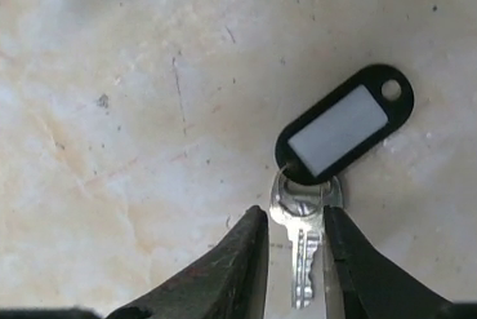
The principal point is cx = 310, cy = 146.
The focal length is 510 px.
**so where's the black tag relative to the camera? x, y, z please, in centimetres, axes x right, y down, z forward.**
(1.8, -1.2, 15.9)

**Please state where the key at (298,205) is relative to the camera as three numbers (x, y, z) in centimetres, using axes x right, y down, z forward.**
(-0.4, 1.9, 16.6)

